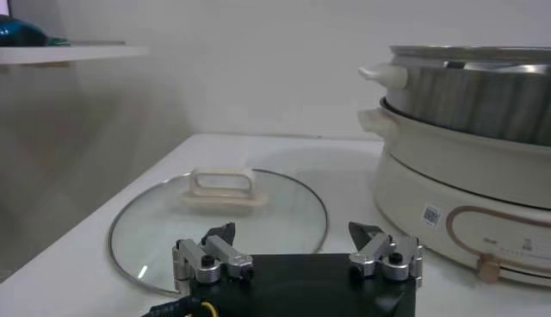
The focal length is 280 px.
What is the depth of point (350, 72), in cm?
64.3
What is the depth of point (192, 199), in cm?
37.7
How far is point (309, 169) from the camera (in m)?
0.542
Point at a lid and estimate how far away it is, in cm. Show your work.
Location: (211, 197)
Edge pixels: (110, 255), (314, 192)
Size in the image = √((314 − 110)² + (255 − 192)²) = 214 px
Actual size ≈ 28.6 cm
Distance = focal length × actual size / size in the image = 280 × 28.6 / 214 = 37.4 cm
